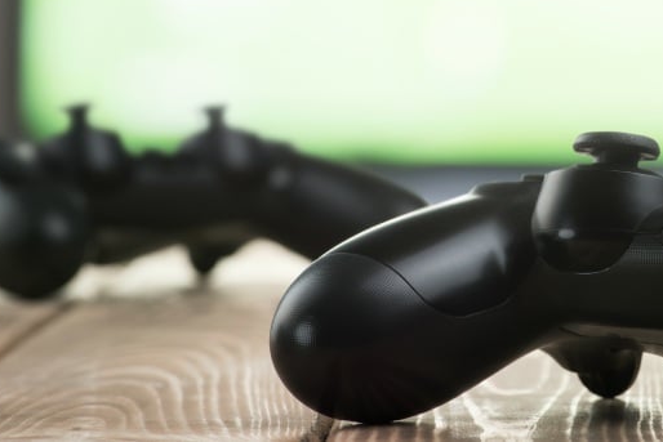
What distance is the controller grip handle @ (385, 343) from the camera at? 16.5in
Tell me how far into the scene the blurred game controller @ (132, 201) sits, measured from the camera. 26.2in
